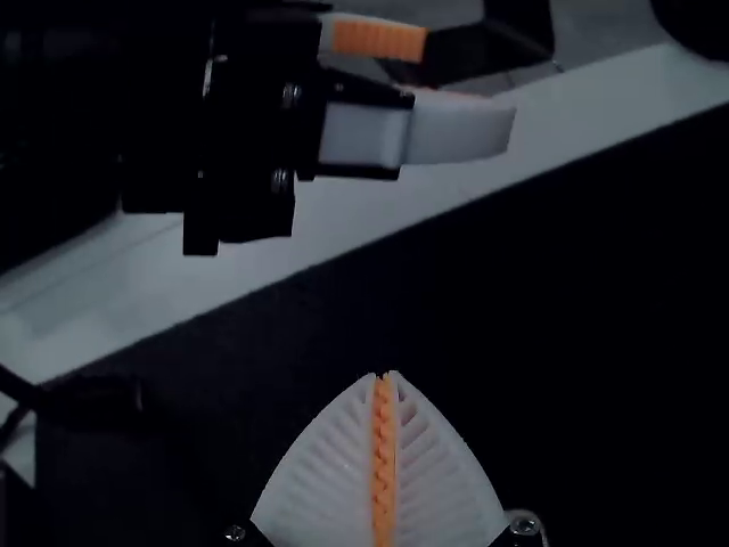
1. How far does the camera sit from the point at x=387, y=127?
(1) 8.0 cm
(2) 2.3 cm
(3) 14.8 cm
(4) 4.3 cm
3
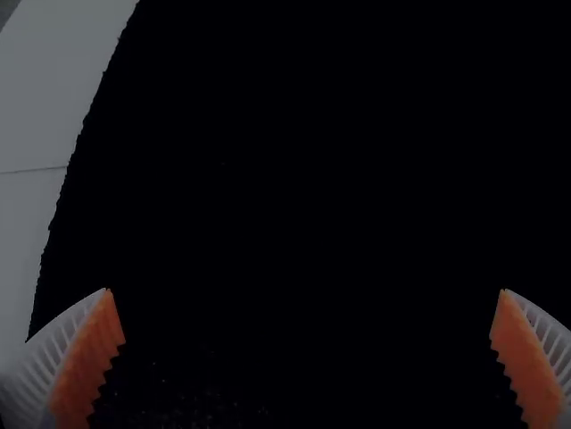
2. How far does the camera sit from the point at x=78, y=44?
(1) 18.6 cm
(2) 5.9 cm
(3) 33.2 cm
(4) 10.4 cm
3
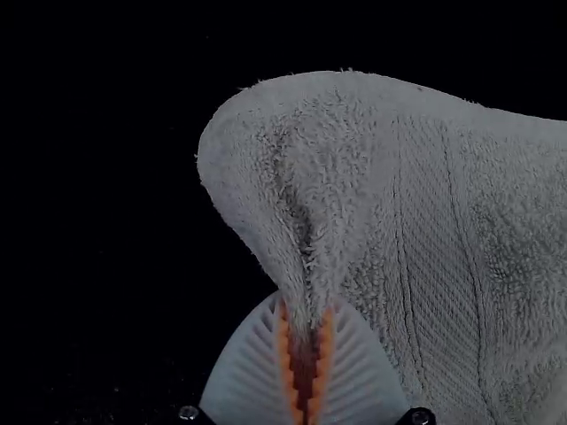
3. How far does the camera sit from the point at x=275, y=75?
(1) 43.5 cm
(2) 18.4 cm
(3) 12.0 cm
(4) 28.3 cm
2
